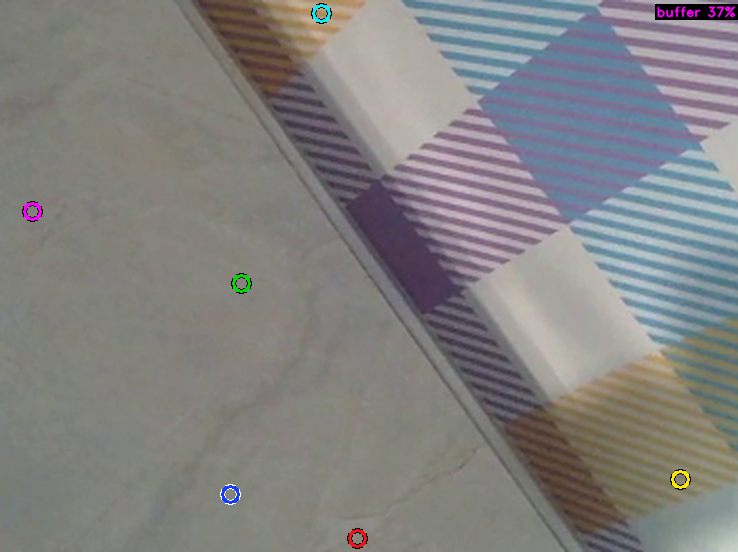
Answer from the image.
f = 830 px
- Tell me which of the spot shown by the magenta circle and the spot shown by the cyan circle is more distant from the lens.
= spot shown by the cyan circle
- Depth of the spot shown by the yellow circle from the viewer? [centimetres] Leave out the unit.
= 50
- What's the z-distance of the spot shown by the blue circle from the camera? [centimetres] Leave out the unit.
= 35
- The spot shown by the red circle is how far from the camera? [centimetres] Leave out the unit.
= 38
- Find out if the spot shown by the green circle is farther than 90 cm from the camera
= Nope
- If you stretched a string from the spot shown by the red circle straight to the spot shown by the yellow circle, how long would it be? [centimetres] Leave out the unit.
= 23
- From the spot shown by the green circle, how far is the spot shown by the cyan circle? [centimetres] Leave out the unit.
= 20
